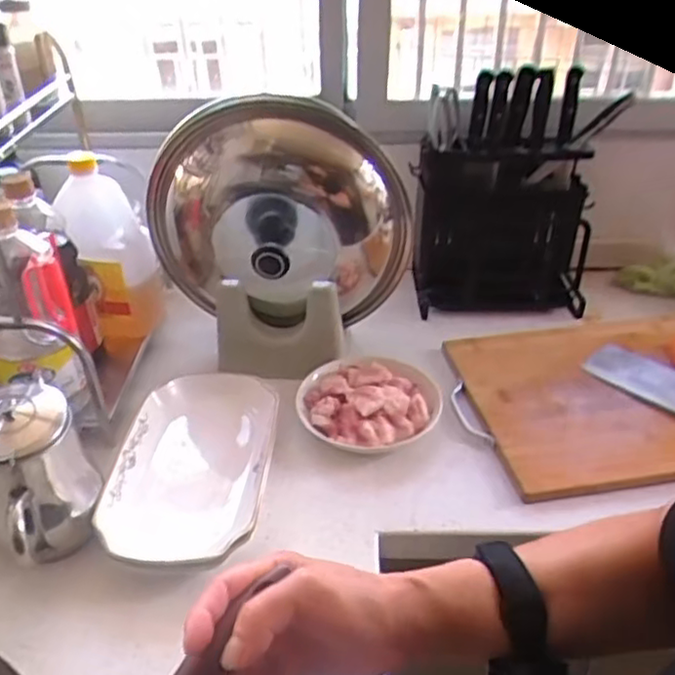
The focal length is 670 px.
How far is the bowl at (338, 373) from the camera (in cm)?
82.3
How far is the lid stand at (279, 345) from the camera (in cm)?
90.9
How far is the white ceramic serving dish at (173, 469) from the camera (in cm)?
74.2
